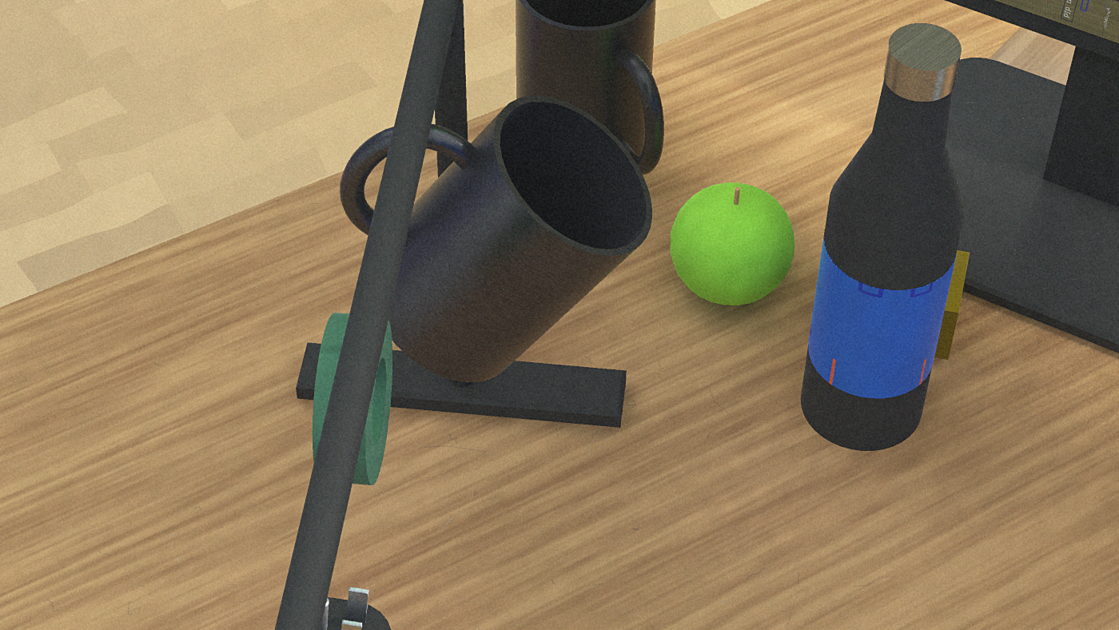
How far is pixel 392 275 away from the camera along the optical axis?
74.1 cm

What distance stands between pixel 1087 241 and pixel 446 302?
415mm

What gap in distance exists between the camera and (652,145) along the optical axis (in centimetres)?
108.2

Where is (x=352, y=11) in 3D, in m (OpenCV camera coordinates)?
(-0.242, -0.355, 2.469)

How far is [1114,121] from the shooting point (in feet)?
3.559

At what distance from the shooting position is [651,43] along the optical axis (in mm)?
1097

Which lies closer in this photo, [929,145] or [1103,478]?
[929,145]

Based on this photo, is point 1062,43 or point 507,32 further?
point 507,32

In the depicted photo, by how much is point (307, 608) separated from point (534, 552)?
34.5 cm

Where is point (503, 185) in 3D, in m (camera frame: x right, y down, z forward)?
(-0.021, -0.050, 0.807)

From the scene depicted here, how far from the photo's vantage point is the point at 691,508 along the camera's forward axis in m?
1.000

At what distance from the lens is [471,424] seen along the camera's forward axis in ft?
3.391

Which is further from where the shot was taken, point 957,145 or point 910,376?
point 957,145

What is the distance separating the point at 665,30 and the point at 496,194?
167.1cm

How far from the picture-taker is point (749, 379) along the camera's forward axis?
3.458 ft

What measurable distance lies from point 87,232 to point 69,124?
0.172 metres

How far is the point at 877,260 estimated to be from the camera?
0.927 metres
